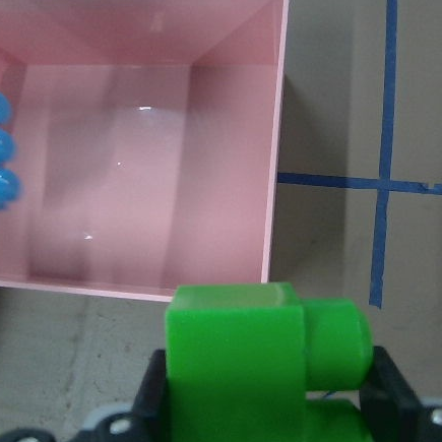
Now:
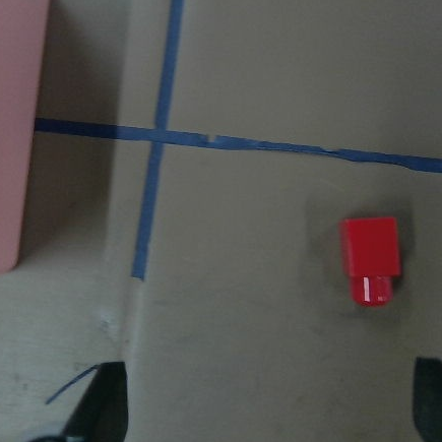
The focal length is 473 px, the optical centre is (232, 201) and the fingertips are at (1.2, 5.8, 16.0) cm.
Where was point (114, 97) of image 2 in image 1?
[342, 154]
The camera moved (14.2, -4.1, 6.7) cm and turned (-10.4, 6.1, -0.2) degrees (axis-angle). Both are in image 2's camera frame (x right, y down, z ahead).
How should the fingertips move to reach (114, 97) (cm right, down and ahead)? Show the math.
In image 1: (342, 154)
Lens distortion: small
Corrected for the turn = (342, 154) rotated by (10.4, -6.1, 0.2) degrees = (293, 67)
Parallax in x = 293 - 114 = 179 px
Pixels from centre = 293 - 232 = 61 px
Depth = (focal length * move right - pixels from centre * move ahead) / parallax = (473 * 14.2 - 61 * 6.7) / 179 = (6716.6 - 408.7) / 179 = 6307.9 / 179 = 35.2 cm
Right of the camera = (x - centre x) * depth / focal length = (114 - 232) * 35.2 / 473 = -8.8 cm
Down from the camera = (y - centre y) * depth / focal length = (97 - 201) * 35.2 / 473 = -7.7 cm
Offset = (right, down, depth) - fingertips = (-8.8, -7.7, 35.2) - (1.2, 5.8, 16.0) = (-10.0, -13.5, 19.2) cm
Would closing now pinch that exact spot? no
